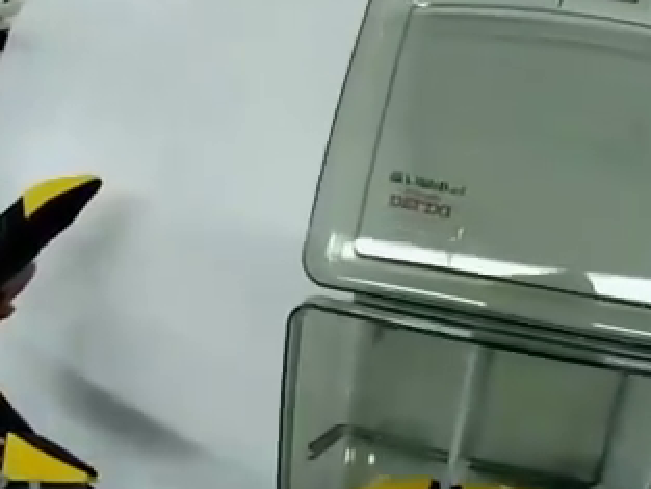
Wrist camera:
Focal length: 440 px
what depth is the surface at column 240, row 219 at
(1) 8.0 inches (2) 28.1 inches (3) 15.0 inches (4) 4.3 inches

1

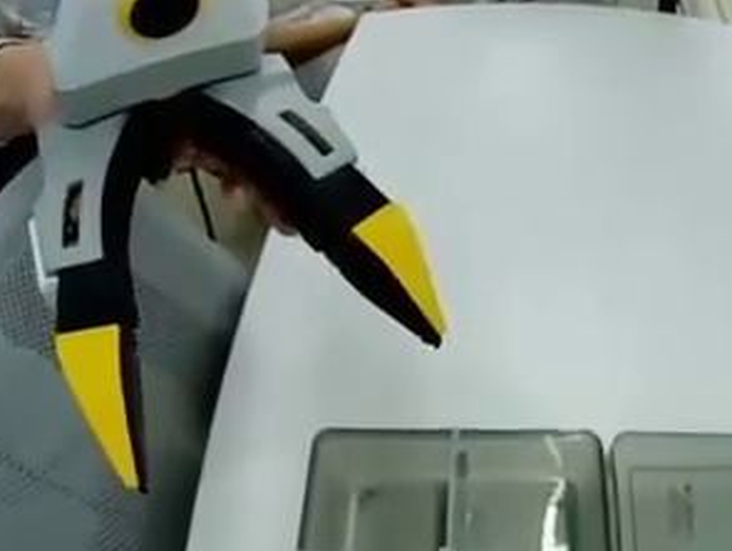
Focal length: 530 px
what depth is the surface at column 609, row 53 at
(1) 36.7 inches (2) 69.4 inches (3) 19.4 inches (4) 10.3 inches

3

